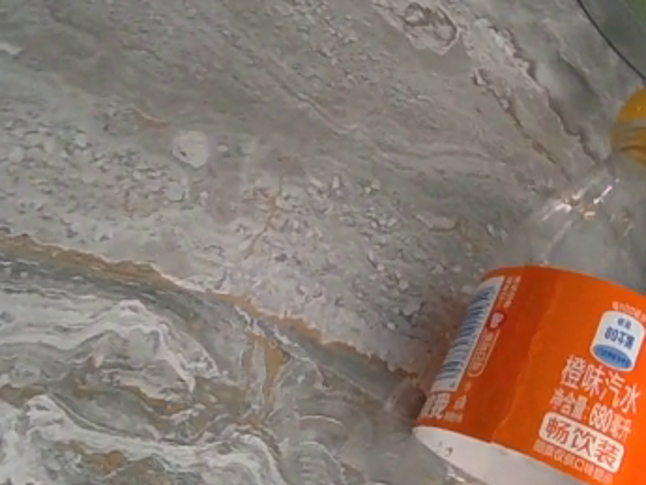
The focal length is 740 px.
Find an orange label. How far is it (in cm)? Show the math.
Pixel: (572, 369)
Edge pixels: (550, 463), (624, 289)
Apparent size = sqrt((624 - 550)^2 + (463 - 289)^2) = 189 px
Real size ≈ 4.6 cm
Depth = focal length * real size / apparent size = 740 * 4.6 / 189 = 18.0 cm
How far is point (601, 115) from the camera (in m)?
0.28
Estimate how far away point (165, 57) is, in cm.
20.2
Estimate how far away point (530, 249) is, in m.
0.25
